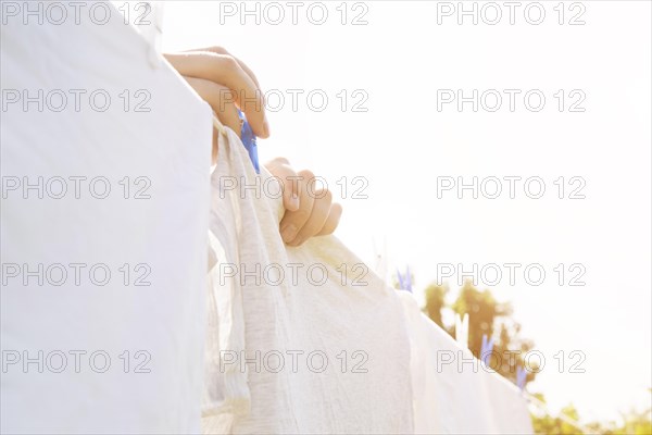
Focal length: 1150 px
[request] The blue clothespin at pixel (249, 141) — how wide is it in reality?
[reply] Around 0.012 meters across.
